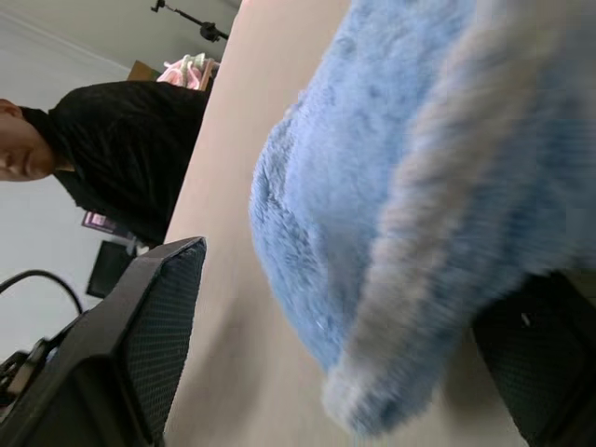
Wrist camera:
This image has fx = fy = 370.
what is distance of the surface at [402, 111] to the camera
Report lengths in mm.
72
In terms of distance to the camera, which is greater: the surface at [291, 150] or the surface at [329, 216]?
surface at [291, 150]
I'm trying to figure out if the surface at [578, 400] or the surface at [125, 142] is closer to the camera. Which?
surface at [578, 400]
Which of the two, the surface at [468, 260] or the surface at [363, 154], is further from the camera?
surface at [363, 154]
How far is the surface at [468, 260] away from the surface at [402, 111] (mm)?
31
